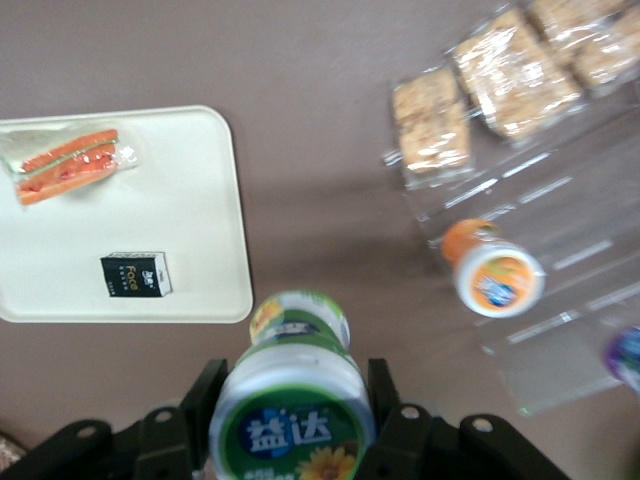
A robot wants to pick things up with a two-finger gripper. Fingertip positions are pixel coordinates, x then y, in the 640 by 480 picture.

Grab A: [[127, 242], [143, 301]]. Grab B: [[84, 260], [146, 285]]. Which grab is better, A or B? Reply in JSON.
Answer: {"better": "A", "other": "finger_hits_object"}

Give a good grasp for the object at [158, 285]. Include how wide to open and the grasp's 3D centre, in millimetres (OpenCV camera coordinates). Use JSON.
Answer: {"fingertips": [[134, 244], [144, 300]], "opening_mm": 78, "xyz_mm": [-238, 42, 494]}

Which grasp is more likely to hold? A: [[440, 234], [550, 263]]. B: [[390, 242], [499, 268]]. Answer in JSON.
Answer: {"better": "A", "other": "finger_hits_object"}

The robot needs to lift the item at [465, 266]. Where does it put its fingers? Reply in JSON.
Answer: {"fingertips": [[445, 295], [532, 238]]}

